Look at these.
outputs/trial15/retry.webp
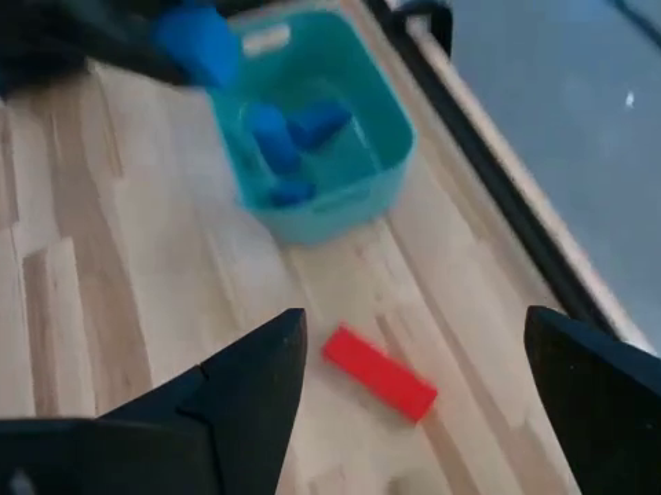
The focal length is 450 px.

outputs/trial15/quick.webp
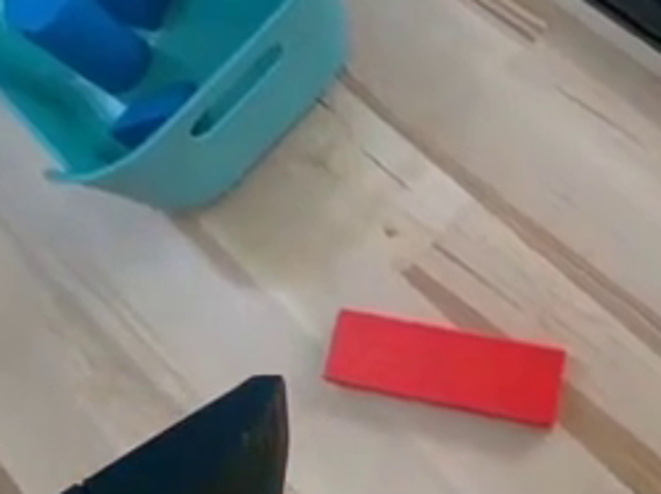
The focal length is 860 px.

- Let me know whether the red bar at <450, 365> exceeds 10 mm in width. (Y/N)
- Y
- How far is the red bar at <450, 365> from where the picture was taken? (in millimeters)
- about 326 mm
